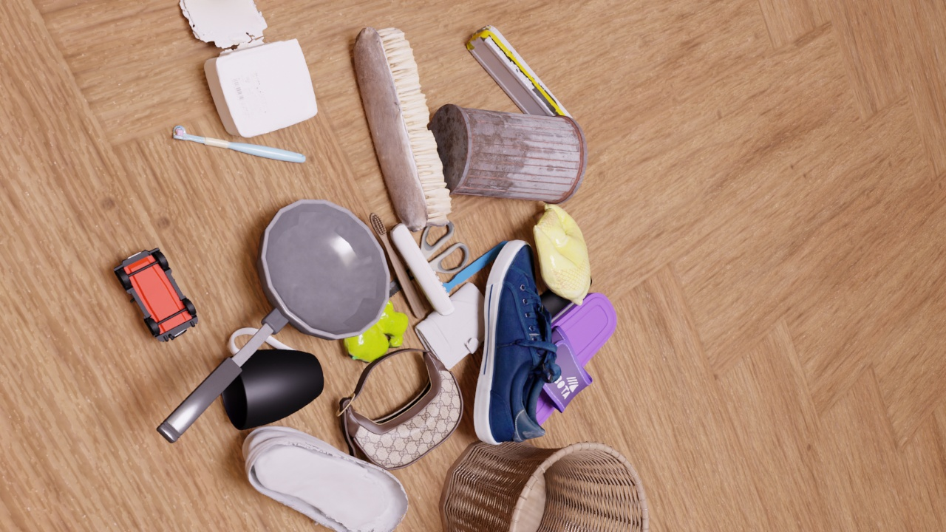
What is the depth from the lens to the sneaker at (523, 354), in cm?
93.3
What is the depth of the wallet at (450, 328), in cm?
95.6
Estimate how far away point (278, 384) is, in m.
0.753
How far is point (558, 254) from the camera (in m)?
0.988
